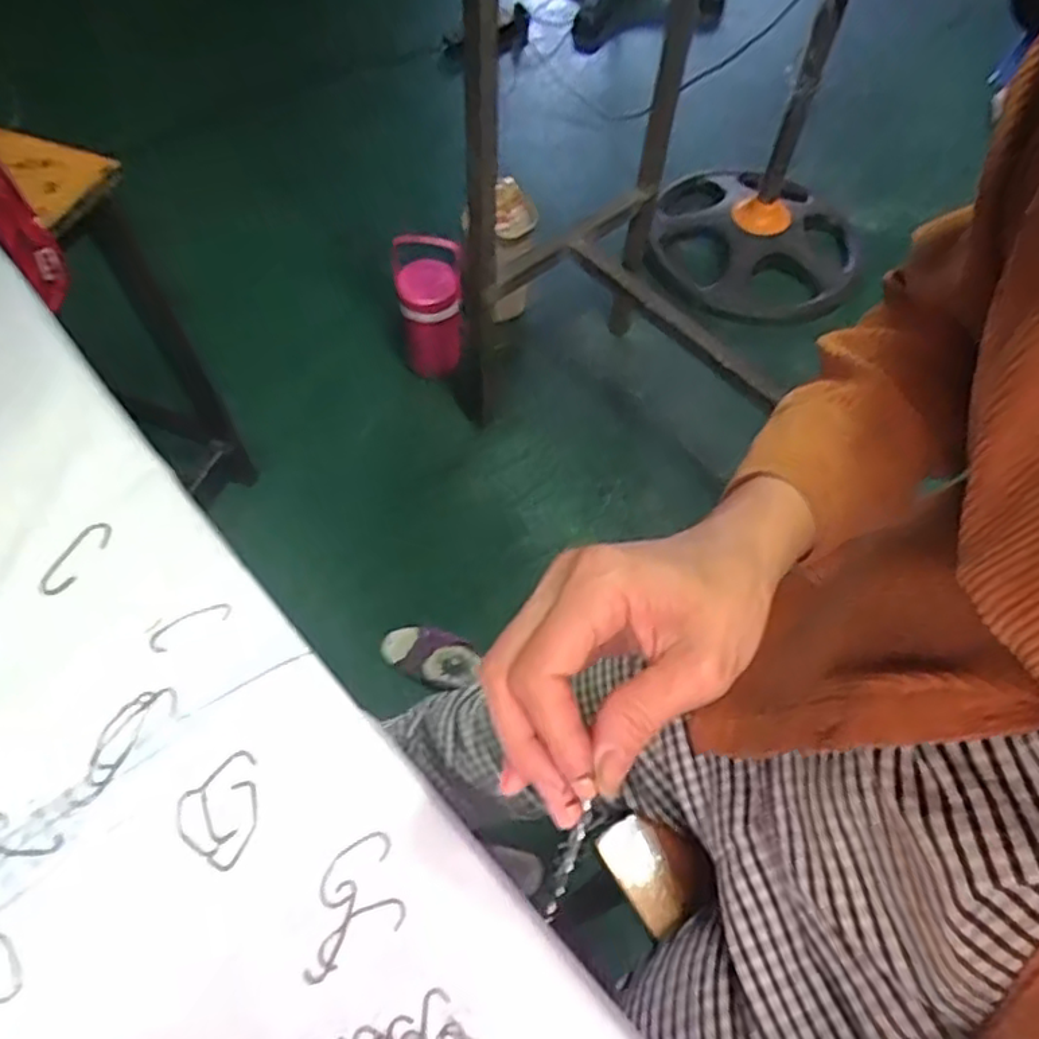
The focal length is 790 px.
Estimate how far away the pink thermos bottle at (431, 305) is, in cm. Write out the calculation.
Opposite edges: (426, 234), (428, 378)
Physical span ≈ 25.9 cm
Span in pixels = sqrt((428 - 426)^2 + (378 - 234)^2) = 144 px
Depth = focal length * physical span / span in pixels = 790 * 25.9 / 144 = 142.1 cm
